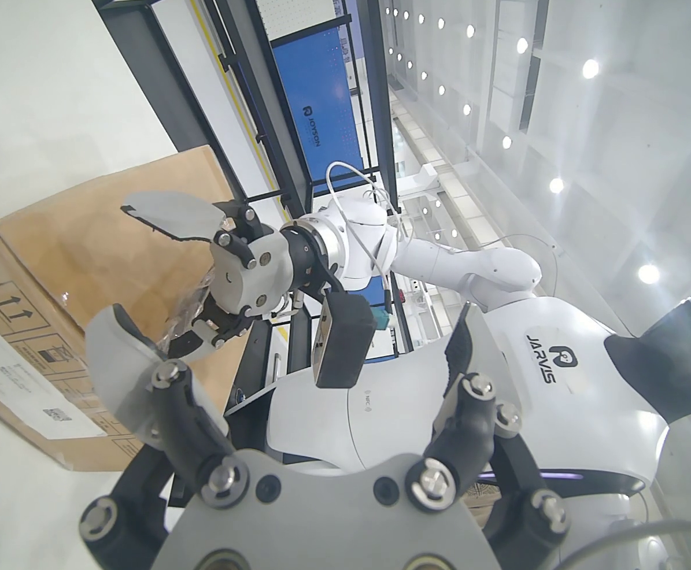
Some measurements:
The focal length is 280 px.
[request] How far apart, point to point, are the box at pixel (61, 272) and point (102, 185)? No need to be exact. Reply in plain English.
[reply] 8cm
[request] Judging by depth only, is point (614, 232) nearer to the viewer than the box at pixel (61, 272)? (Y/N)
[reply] N
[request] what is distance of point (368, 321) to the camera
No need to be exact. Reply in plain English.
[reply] Close to 17cm.
